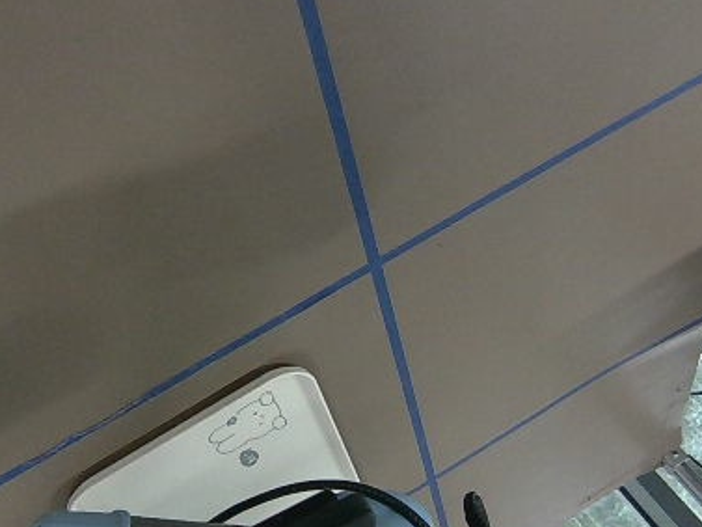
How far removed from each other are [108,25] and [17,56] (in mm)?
47

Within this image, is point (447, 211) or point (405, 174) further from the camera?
point (447, 211)

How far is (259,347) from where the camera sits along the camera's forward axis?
0.655 meters

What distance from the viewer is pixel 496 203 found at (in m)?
0.689

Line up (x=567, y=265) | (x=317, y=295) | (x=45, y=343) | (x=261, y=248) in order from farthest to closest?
(x=567, y=265)
(x=317, y=295)
(x=261, y=248)
(x=45, y=343)

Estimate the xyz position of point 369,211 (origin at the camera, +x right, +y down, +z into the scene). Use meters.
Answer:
(0.013, -0.037, 0.619)

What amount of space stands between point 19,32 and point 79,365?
24.1cm

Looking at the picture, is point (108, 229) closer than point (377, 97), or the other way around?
point (108, 229)

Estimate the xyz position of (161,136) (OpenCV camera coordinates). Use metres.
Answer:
(-0.107, -0.071, 0.488)

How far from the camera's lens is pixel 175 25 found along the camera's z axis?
1.474 ft

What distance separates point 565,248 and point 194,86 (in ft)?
1.392

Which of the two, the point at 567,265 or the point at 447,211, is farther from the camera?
the point at 567,265

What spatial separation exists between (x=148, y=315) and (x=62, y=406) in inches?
3.62

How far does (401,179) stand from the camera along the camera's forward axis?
24.19 inches

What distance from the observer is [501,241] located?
72.8 centimetres

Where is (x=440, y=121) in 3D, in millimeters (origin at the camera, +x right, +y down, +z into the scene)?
(61, -96, 597)

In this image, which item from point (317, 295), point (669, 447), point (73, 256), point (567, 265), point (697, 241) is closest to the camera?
point (73, 256)

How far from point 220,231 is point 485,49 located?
0.209 meters

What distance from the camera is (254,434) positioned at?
0.723 metres

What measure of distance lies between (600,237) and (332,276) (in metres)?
0.293

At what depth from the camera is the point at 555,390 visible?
3.207 feet

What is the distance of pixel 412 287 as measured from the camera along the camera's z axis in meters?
0.707

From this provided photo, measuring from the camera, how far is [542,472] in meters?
1.123
